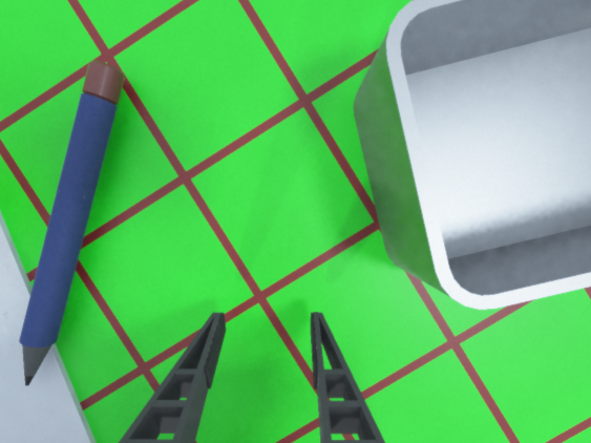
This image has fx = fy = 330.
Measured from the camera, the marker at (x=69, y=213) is 11.4 centimetres away.
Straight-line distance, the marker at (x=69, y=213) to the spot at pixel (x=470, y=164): 14.6 centimetres.
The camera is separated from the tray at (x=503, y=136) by 12.1 centimetres.
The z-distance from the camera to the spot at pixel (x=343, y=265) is 12.7 centimetres.
